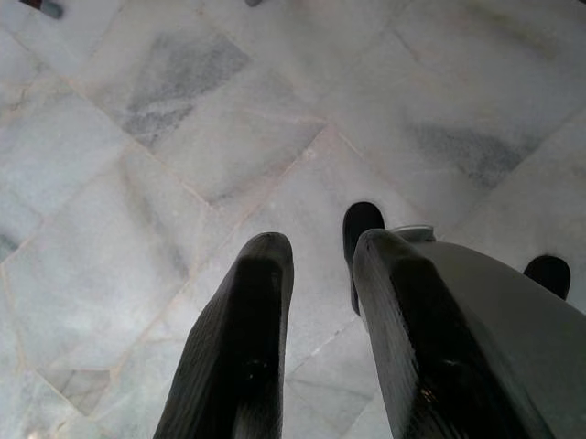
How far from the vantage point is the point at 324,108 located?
2.079 feet

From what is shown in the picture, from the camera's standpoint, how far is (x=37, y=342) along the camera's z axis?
2.279 ft

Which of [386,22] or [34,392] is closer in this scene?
[386,22]

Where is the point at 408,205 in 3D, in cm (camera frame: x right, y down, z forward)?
(19.0, -2.4, 62.5)

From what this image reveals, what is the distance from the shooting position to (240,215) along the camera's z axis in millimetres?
650

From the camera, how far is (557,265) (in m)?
0.597

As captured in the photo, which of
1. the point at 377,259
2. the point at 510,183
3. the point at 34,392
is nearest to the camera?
the point at 377,259

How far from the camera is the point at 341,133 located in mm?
632

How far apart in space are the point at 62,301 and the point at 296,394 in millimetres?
463

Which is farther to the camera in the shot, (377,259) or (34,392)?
(34,392)

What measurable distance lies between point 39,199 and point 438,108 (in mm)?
733

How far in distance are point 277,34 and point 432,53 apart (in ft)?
0.864

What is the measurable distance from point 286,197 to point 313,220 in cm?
6.3

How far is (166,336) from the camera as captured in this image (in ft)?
2.195

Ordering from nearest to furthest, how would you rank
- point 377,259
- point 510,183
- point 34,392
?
point 377,259
point 510,183
point 34,392

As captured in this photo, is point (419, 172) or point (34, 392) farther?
point (34, 392)

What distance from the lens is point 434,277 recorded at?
0.231ft

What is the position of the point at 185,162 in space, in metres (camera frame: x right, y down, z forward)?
(-0.195, -0.102, 0.658)

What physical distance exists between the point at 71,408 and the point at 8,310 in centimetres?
22.0

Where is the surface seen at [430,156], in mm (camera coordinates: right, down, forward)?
(226, -106, 621)

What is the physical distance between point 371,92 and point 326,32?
129mm

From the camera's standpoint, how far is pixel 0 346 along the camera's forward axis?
702mm

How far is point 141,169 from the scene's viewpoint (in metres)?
0.667
